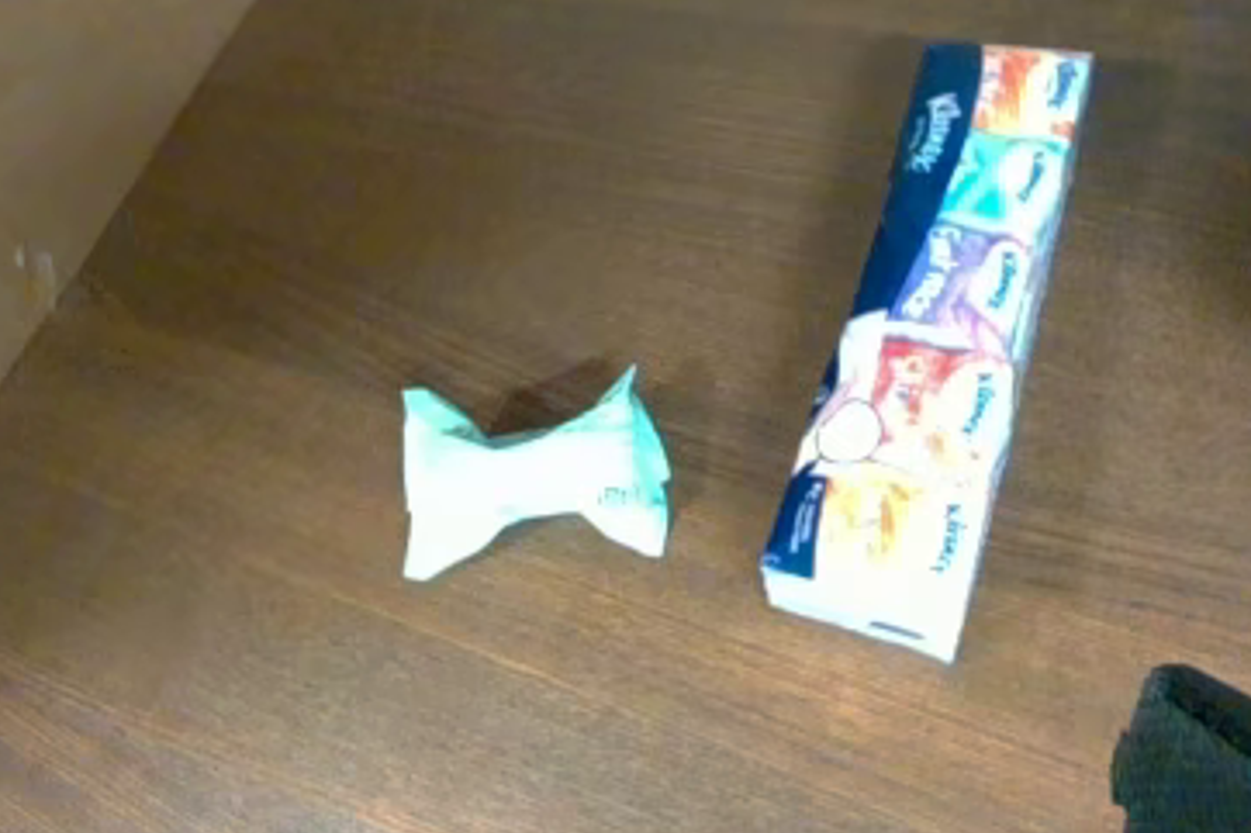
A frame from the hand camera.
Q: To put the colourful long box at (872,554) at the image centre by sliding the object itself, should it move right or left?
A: left
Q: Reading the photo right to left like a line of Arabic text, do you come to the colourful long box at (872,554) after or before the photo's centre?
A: before
